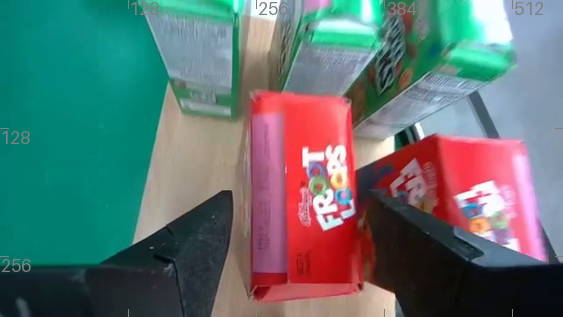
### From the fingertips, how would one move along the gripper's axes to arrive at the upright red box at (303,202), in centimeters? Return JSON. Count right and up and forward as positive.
{"right_cm": -0.2, "up_cm": 0.7, "forward_cm": -1.1}

